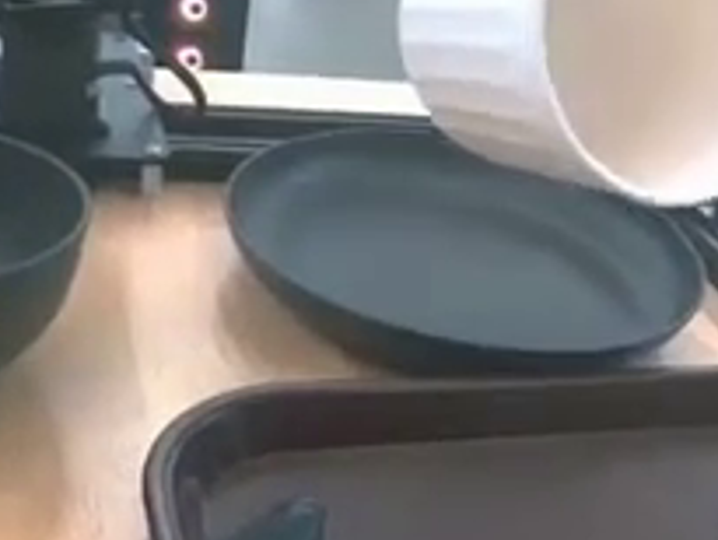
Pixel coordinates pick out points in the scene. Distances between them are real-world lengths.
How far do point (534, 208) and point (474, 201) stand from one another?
36 millimetres

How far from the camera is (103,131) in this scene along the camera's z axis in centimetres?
65.2

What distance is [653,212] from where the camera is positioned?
25.49 inches

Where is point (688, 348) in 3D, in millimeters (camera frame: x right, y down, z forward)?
(173, 41, 584)

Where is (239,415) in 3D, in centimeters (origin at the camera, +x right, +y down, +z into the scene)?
(-4.5, 5.7, 43.8)

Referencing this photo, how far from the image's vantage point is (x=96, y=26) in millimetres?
622

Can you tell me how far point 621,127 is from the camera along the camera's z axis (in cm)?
29.7

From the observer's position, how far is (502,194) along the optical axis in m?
0.69

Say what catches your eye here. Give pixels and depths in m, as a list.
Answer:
- round black plate [467, 250]: 0.635 m

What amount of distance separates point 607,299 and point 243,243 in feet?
0.65

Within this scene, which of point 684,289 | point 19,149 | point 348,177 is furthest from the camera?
point 348,177

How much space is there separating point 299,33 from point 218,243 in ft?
9.04

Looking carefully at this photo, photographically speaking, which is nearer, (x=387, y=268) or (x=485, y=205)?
(x=387, y=268)

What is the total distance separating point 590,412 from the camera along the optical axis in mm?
489

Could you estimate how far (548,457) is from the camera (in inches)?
18.55

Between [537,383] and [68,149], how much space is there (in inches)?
12.11

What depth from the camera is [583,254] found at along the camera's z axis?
2.104 ft
